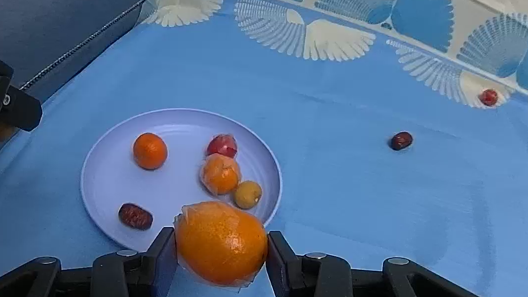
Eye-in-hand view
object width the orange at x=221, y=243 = 36 millimetres
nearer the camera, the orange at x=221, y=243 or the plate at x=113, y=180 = the orange
